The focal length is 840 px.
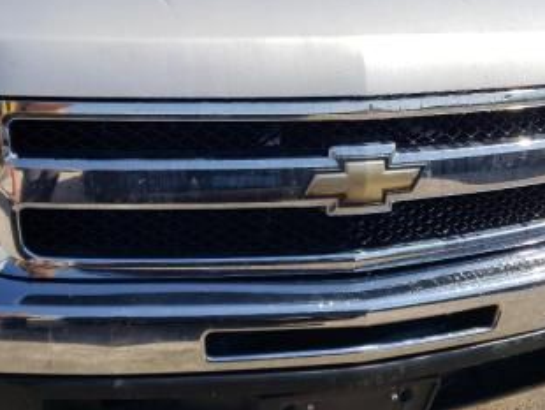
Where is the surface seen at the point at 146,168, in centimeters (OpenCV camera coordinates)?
(-24, -7, 159)

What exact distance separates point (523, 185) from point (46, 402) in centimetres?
114

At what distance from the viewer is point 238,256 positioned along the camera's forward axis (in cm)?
174

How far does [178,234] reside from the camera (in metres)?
1.70

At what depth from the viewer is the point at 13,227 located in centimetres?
160

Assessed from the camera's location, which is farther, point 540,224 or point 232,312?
point 540,224

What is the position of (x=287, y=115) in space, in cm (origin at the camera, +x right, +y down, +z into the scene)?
(3, -17, 162)

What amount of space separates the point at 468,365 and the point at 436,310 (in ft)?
0.61

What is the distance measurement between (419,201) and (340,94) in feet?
1.16

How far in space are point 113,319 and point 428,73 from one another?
0.80m

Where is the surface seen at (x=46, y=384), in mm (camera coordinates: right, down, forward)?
(-431, 340, 1621)

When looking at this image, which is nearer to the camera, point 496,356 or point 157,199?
point 157,199

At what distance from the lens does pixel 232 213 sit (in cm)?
172

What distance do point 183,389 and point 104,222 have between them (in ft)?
1.19

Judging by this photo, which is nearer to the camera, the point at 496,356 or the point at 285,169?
the point at 285,169

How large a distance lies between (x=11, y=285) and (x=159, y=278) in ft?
0.93

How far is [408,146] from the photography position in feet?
5.82

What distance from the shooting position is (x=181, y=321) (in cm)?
163

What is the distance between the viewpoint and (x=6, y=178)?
1.56 metres

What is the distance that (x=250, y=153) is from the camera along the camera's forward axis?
5.44 ft

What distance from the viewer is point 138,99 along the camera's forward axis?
155 centimetres
